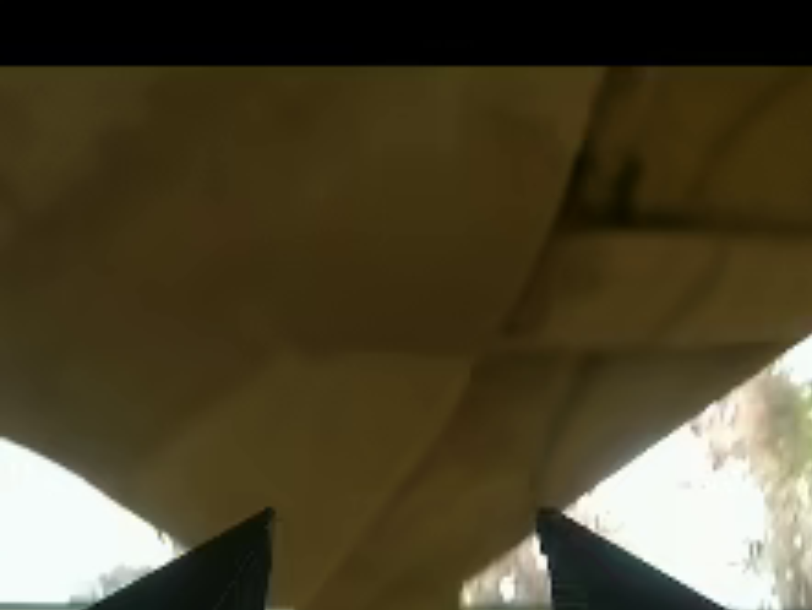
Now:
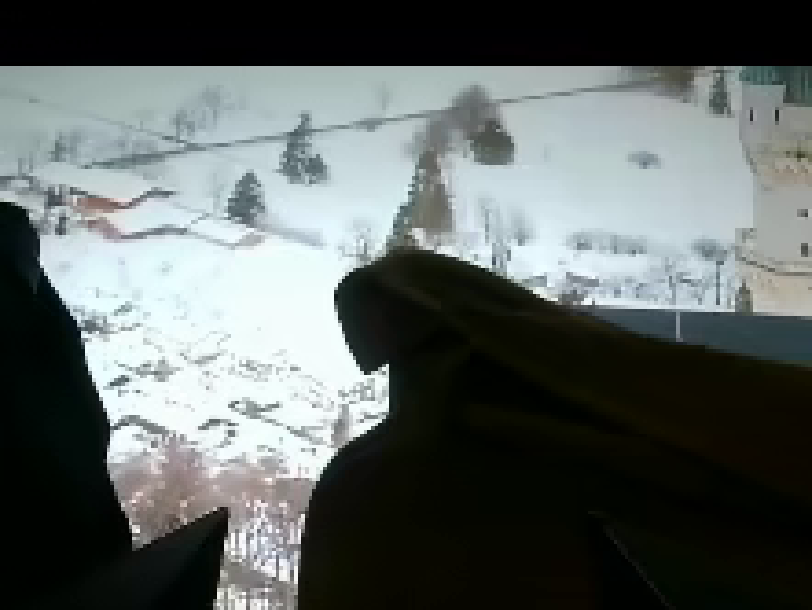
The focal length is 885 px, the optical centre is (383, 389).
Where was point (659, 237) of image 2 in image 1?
out of view
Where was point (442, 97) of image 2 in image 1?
out of view
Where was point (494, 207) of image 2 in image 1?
out of view
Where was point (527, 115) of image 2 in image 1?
out of view
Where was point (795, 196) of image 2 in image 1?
out of view
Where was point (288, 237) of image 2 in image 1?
out of view
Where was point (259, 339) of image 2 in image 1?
out of view
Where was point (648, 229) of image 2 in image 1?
out of view
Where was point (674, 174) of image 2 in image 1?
out of view
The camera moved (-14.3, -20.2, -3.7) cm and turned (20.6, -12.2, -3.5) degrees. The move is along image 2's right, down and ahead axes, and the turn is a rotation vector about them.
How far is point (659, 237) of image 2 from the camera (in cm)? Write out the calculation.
In image 1: out of view, so can't triangulate
Depth by eye: about 43.1 cm
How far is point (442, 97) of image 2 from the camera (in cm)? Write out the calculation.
In image 1: out of view, so can't triangulate
Depth by eye: about 45.8 cm
